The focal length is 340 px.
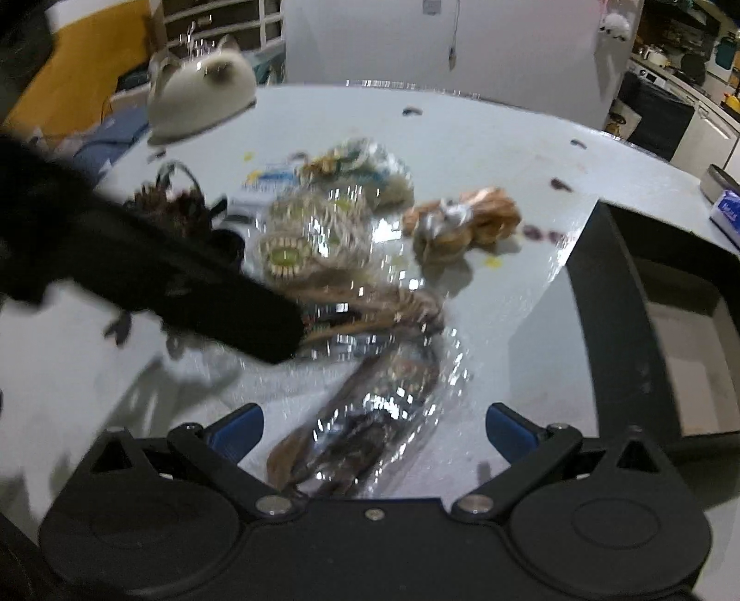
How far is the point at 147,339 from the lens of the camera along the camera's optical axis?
0.203 m

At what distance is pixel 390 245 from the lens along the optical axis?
25.6 centimetres

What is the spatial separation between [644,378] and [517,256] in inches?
5.75

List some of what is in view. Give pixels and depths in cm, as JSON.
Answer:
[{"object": "black box", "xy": [615, 296], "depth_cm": 17.6}]

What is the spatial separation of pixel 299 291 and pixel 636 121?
4.590ft

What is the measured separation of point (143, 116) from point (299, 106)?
1.842 ft

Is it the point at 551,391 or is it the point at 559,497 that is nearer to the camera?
the point at 559,497

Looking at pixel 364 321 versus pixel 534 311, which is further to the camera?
pixel 534 311

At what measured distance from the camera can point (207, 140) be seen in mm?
366

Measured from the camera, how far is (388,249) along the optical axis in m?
0.254

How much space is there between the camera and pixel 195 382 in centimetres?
18.8

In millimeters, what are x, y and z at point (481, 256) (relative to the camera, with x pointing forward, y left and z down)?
(254, -80, -50)

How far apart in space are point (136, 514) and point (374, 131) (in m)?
0.422

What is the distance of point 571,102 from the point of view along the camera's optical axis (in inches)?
33.75

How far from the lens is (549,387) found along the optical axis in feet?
0.633

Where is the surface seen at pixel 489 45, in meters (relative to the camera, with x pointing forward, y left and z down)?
(0.774, -0.350, -0.864)

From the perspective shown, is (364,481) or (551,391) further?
(551,391)

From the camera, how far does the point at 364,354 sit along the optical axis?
197mm
